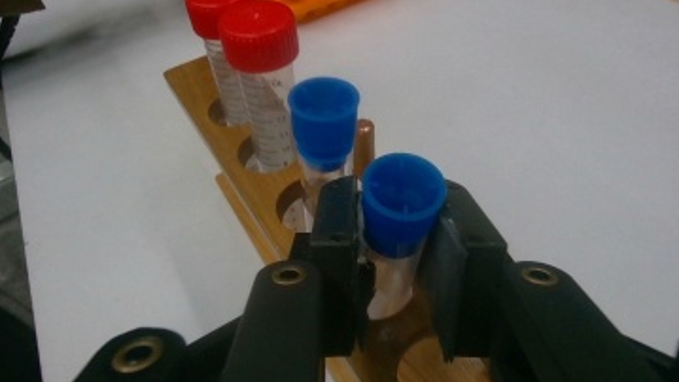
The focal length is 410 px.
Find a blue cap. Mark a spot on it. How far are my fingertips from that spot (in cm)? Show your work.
Where the fingertips would meet: pixel (381, 221), depth ≈ 11.2 cm
Blue cap: pixel (324, 99), depth ≈ 8.1 cm
Ahead = object depth − fingertip depth = 8.1 − 11.2 = -3.1 cm
Right of the fingertips ≈ -1.4 cm
Down from the fingertips ≈ -2.6 cm
Distance = √(ahead² + right² + down²) = √((-3.1)² + (-1.4)² + (-2.6)²) = 4.3 cm
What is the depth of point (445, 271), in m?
0.081
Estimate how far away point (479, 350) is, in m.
0.080
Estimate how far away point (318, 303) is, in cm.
6.4
